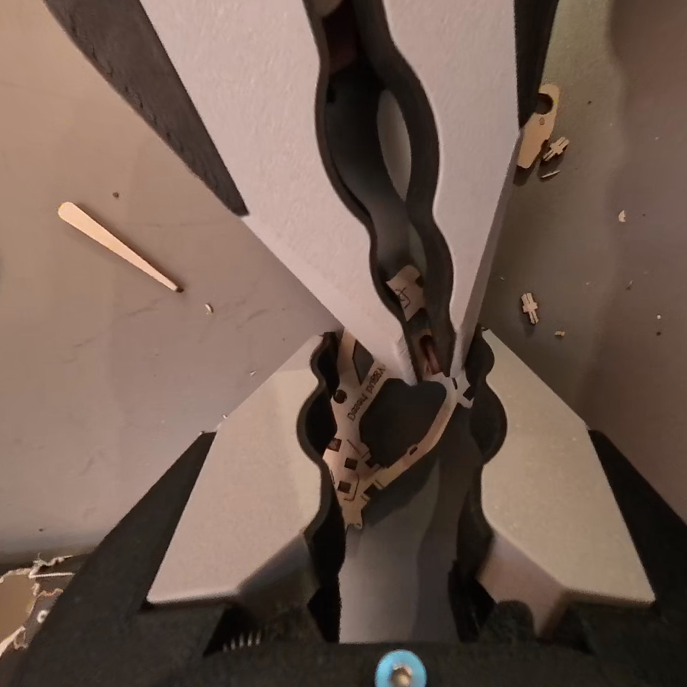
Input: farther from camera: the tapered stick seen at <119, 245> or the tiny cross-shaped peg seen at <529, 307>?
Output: the tapered stick
